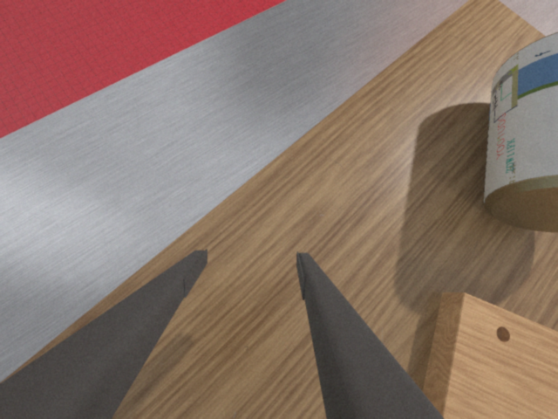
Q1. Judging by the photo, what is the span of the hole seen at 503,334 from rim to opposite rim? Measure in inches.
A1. 0.3 in

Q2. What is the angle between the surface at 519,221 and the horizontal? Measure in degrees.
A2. 90°

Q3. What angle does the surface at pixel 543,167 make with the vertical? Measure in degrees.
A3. 31°

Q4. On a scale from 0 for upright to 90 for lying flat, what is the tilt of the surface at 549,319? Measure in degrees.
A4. 90°

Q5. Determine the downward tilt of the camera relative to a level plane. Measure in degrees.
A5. 72°

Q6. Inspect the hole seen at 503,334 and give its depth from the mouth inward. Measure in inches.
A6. 0.2 in

